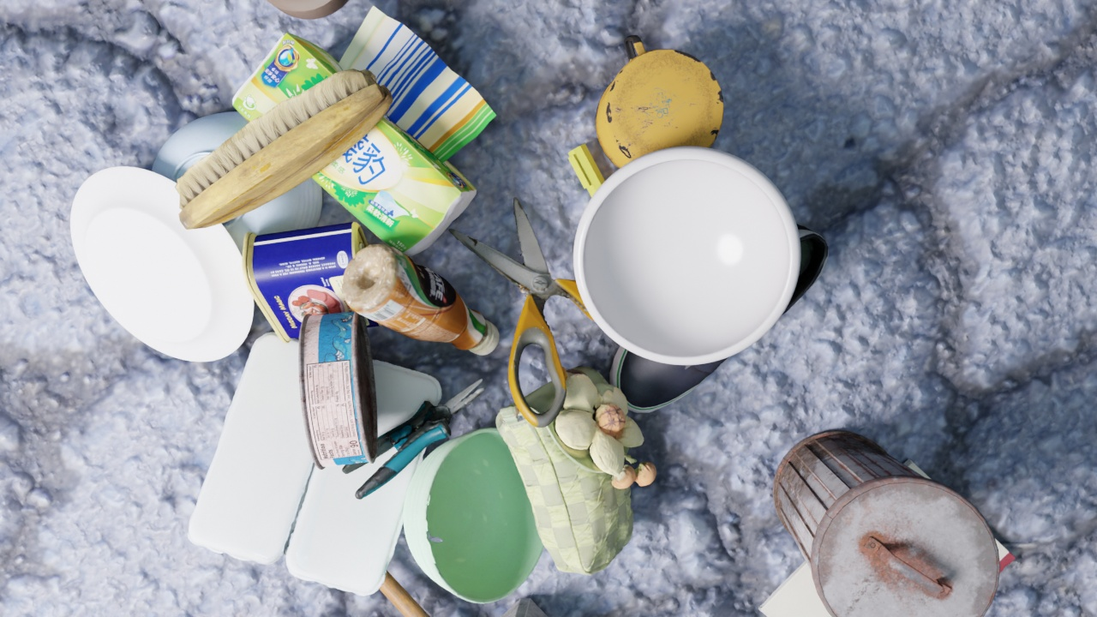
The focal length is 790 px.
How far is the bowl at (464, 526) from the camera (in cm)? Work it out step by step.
Edges: (440, 445), (497, 600)
Real size parallel to the image plane ≈ 15.0 cm
Size in the image = √((497 - 440)² + (600 - 445)²) = 165 px
Depth = focal length · real size / size in the image = 790 · 15.0 / 165 = 71.8 cm
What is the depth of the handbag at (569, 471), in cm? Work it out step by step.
Edges: (567, 372), (631, 535)
Real size parallel to the image plane ≈ 15.5 cm
Size in the image = √((631 - 567)² + (535 - 372)²) = 175 px
Depth = focal length · real size / size in the image = 790 · 15.5 / 175 = 70.0 cm
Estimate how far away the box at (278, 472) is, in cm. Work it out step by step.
Edges: (377, 361), (309, 582)
Real size parallel to the image plane ≈ 21.3 cm
Size in the image = √((377 - 309)² + (582 - 361)²) = 231 px
Depth = focal length · real size / size in the image = 790 · 21.3 / 231 = 72.8 cm
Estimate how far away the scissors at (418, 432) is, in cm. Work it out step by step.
Edges: (355, 497), (481, 379)
Real size parallel to the image plane ≈ 15.4 cm
Size in the image = √((481 - 355)² + (497 - 379)²) = 173 px
Depth = focal length · real size / size in the image = 790 · 15.4 / 173 = 70.3 cm
